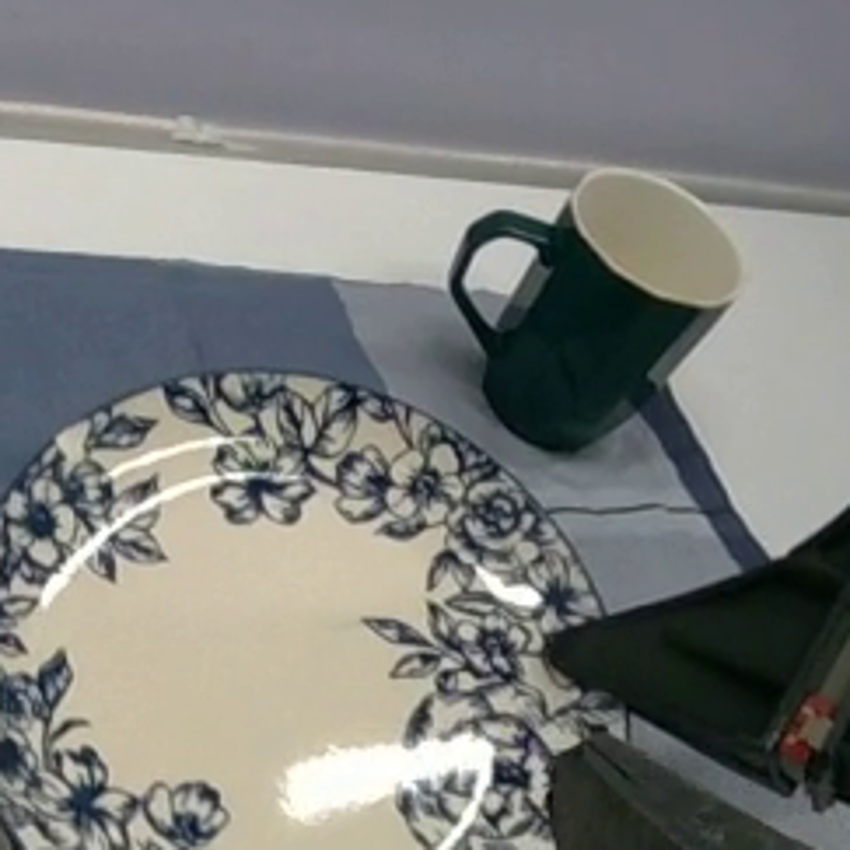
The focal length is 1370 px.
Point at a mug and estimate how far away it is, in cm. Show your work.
Pixel: (634, 271)
Opposite edges: (487, 362), (709, 215)
Size in the image = sqrt((709 - 487)^2 + (362 - 215)^2) = 266 px
Actual size ≈ 11.3 cm
Depth = focal length * actual size / size in the image = 1370 * 11.3 / 266 = 58.2 cm
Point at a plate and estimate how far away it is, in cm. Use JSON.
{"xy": [271, 711], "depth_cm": 43.3}
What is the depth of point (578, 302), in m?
0.57
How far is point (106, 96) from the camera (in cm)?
69.0
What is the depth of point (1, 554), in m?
0.42
